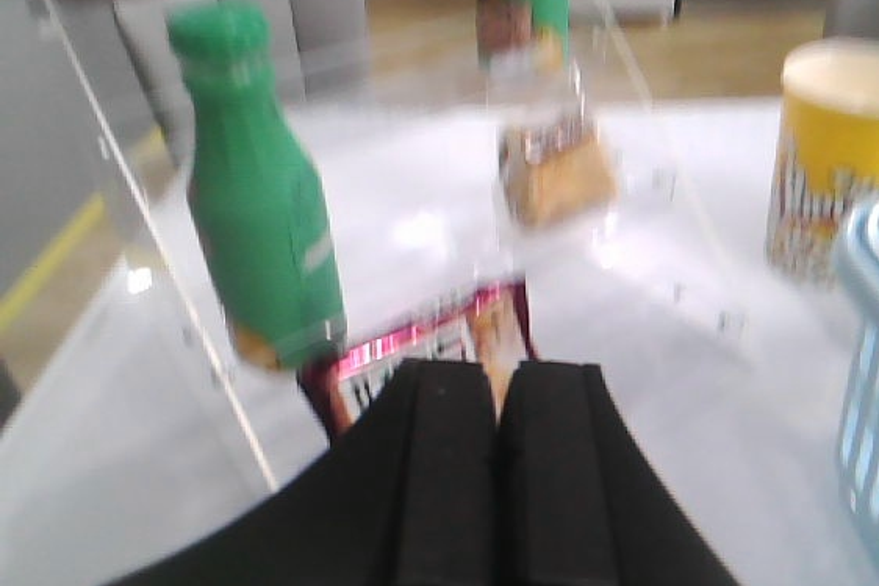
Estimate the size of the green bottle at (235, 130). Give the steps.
Real size ≈ 18.8 cm
Edges: (197, 5), (305, 359)
Apparent size = √((305 - 197)² + (359 - 5)²) = 370 px
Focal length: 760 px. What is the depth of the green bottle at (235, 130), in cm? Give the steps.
Distance from the camera = focal length × real size / apparent size = 760 × 18.8 / 370 = 38.6 cm
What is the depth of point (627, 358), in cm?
58.1
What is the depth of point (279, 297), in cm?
39.8
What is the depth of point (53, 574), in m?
0.446
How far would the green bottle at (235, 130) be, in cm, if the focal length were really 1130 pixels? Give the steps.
Distance from the camera = focal length × real size / apparent size = 1130 × 18.8 / 370 = 57.4 cm
